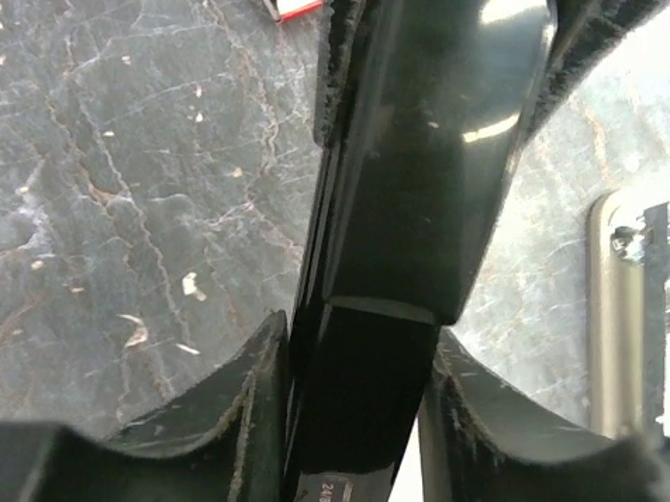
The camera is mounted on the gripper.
What's the camera depth reading for pixel x=441, y=52?
A) 1.4 inches
B) 2.1 inches
C) 3.1 inches
C)
Along the viewing direction, how far away is pixel x=4, y=359?
A) 15.6 inches
B) 7.4 inches
B)
Which of these is closer to the viewer: pixel x=193, y=310 or pixel x=452, y=411?
A) pixel x=452, y=411
B) pixel x=193, y=310
A)
In this picture, how far from the camera is pixel x=358, y=405?
A) 4.3 inches
B) 7.7 inches
A)
